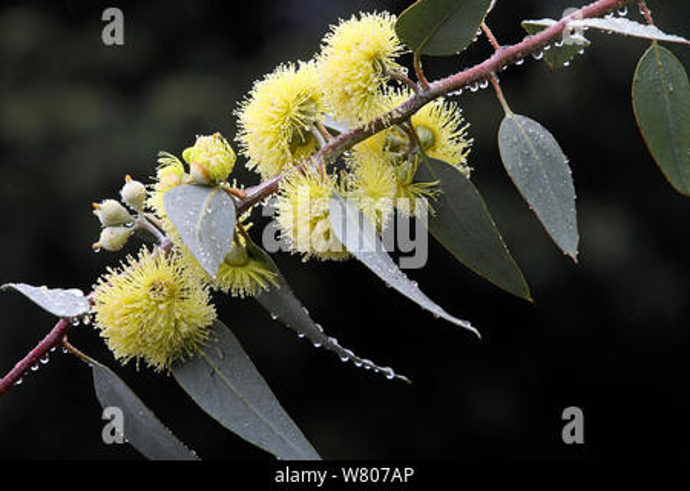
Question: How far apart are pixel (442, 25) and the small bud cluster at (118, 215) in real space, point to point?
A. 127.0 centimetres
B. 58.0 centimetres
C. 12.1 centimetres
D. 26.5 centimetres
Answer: C

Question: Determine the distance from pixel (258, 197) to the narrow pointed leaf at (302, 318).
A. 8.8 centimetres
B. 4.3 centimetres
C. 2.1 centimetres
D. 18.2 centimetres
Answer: B

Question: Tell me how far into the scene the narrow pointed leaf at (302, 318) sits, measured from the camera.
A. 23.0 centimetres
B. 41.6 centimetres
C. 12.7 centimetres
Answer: B

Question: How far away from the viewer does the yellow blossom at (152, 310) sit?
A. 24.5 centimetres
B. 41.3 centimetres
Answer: B

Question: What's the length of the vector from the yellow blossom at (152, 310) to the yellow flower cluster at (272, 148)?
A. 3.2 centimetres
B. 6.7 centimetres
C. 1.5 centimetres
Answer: B

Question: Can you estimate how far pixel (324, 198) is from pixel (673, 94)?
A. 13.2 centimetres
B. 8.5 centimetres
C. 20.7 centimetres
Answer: A

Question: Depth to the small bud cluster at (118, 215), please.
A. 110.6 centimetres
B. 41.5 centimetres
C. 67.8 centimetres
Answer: B

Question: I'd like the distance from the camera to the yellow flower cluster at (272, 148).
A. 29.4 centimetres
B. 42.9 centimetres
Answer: B

